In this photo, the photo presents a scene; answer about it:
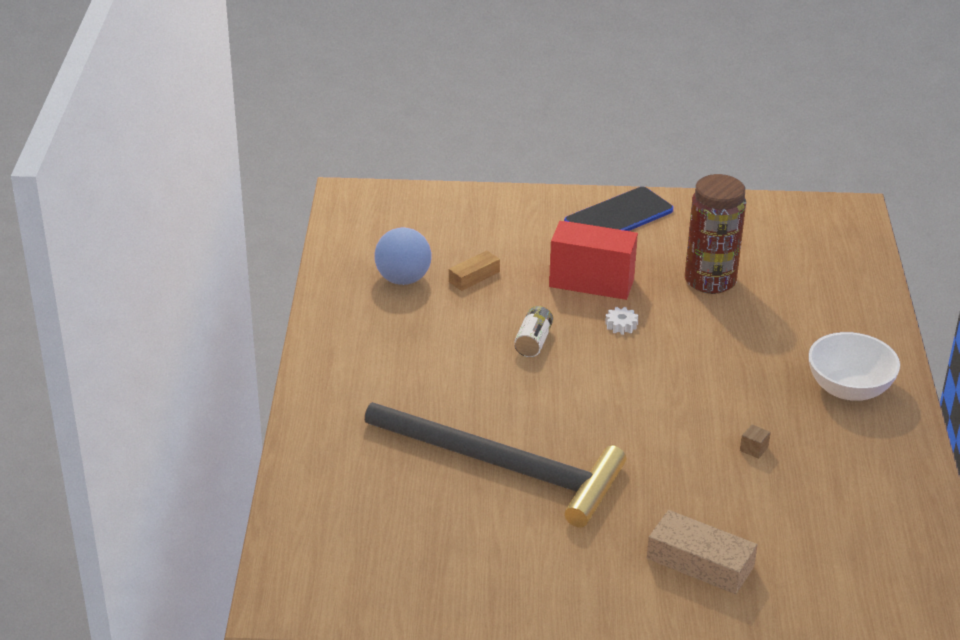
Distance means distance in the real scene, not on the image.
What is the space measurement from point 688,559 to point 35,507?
1572mm

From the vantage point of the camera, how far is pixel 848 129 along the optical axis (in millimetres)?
4079

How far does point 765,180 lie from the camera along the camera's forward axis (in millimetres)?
3899

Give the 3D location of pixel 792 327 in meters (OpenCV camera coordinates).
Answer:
(0.381, 0.009, 2.158)

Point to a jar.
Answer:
[715,233]

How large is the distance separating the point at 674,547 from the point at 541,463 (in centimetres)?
18.9

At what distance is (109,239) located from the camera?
167.1 centimetres

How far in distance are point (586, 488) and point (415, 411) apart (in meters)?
0.245

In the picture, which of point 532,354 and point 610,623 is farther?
point 532,354

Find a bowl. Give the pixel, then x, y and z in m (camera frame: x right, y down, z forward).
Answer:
(853, 365), at (0.441, 0.054, 2.088)

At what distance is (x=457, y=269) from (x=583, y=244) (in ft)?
0.535

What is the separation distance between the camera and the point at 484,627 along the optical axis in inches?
69.17

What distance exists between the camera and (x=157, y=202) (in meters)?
1.887

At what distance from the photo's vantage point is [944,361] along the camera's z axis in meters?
3.390

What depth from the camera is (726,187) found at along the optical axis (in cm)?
214.7

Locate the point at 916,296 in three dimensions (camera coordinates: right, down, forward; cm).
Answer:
(87.8, -4.7, 355.8)

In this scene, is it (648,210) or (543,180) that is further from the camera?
(543,180)

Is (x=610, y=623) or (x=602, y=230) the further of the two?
(x=602, y=230)

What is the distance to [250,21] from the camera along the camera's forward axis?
14.660 ft
